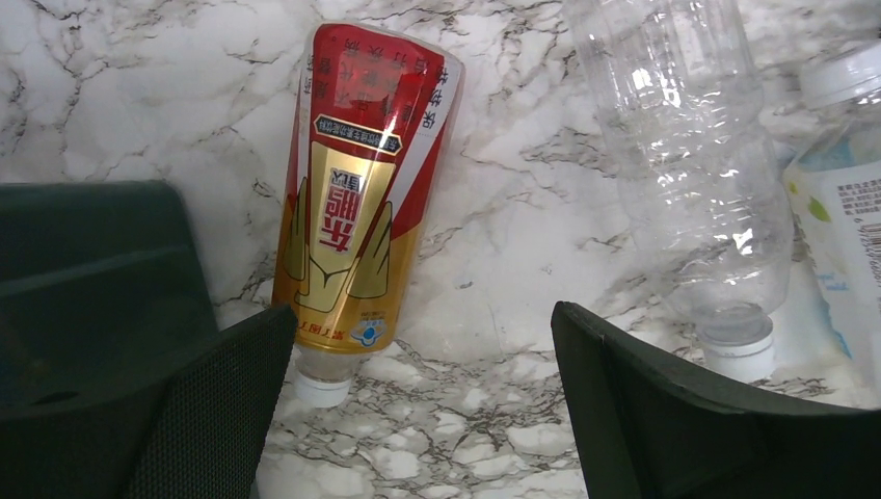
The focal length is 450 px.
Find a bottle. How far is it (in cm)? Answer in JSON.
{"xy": [662, 49], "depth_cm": 22.2}
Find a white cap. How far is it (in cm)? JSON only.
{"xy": [836, 80], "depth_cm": 18.3}
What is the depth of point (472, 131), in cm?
24.0
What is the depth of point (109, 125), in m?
0.258
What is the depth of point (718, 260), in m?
0.242
